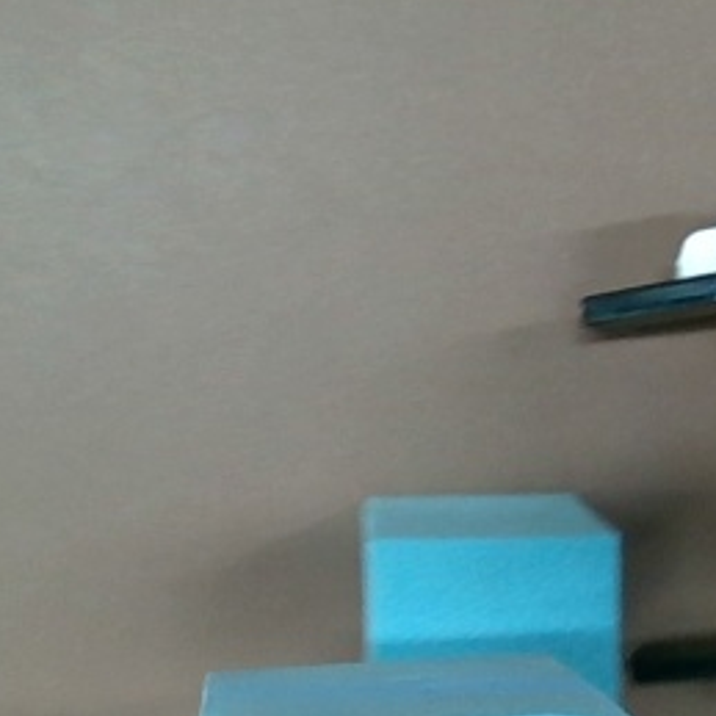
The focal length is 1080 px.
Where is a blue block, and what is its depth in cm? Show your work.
Location: (474, 576)
Opposite edges: (363, 597), (620, 597)
Span in pixels = 620 - 363 = 257 px
True span ≈ 5.4 cm
Depth = focal length × true span / span in pixels = 1080 × 5.4 / 257 = 22.7 cm
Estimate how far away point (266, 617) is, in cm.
29.4
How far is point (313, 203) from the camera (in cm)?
28.2
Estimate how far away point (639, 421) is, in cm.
30.0
